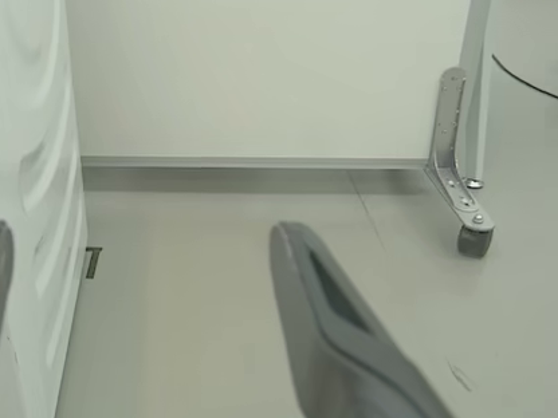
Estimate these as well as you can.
Question: how far pixel (132, 27) from the castor leg @ (456, 181)
(Unit: cm) Round it.
Answer: 56 cm

Question: Kindly provide the distance between pixel (144, 398) and pixel (348, 359). (Unit: cm) Round it.
Answer: 69 cm

Question: Measure how far pixel (90, 398) and pixel (83, 256) are from each other. (Unit: cm) Round it.
Answer: 24 cm

